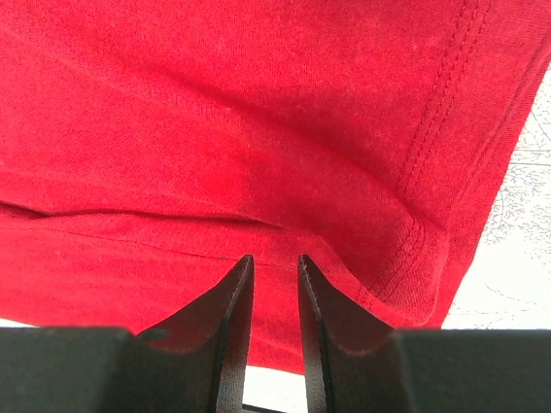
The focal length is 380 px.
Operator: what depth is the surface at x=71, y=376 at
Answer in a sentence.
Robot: In this image, the depth of the surface at x=71, y=376 is roughly 3.1 centimetres.
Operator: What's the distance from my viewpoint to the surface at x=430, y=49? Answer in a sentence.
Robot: The camera sees the surface at x=430, y=49 at a depth of 12.5 centimetres.
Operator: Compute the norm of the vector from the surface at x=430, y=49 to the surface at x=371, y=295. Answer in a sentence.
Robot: Measured point to point, the surface at x=430, y=49 and the surface at x=371, y=295 are 9.8 centimetres apart.
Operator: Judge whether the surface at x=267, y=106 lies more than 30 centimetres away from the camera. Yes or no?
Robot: no
